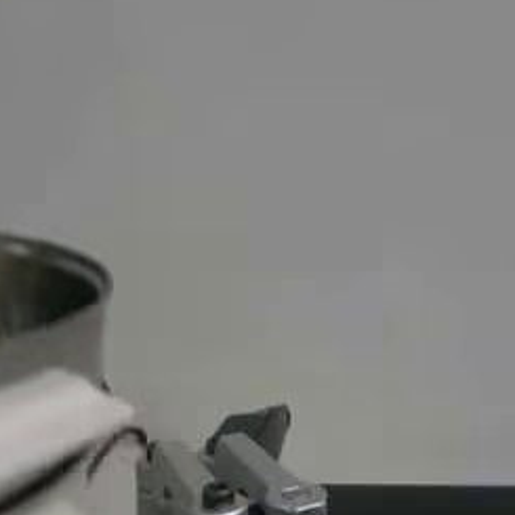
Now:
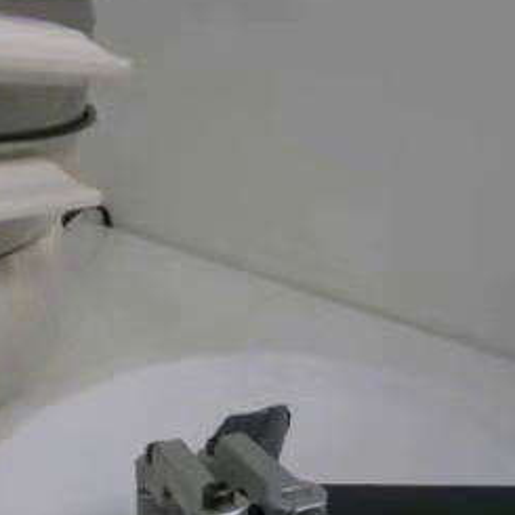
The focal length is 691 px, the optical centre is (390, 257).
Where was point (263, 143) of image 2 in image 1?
[291, 357]
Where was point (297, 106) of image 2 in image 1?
[321, 318]
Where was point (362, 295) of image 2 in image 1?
hidden
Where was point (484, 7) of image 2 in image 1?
[498, 211]
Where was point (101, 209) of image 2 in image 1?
[138, 429]
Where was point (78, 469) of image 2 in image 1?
out of view
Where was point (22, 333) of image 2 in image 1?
out of view
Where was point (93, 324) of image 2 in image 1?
out of view
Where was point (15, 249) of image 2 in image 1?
out of view
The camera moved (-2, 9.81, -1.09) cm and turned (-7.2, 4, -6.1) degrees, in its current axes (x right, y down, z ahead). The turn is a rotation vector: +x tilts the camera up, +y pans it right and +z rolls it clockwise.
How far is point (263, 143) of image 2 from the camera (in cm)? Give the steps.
In image 1: (291, 357)
Lens distortion: small
With the camera's turn undone = (291, 357) rotated by (7.2, -4, 6.1) degrees = (237, 257)
Disparity in y = 257 - 143 = 114 px
Pixels from centre = 257 - 257 = 0 px
Depth = (focal length × move down - pixels from centre × move ahead) / disparity = (691 × 9.81 - 0 × (-1.09)) / 114 = (6778.71 - 0) / 114 = 6778.71 / 114 = 59.5 cm
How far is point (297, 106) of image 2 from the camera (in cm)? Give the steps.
In image 1: (321, 318)
Lens distortion: small
With the camera's turn undone = (321, 318) rotated by (7.2, -4, 6.1) degrees = (271, 221)
Disparity in y = 221 - 106 = 115 px
Pixels from centre = 221 - 257 = -36 px
Depth = (focal length × move down - pixels from centre × move ahead) / disparity = (691 × 9.81 - (-36) × (-1.09)) / 115 = (6778.71 - 39.24) / 115 = 6739.47 / 115 = 58.6 cm
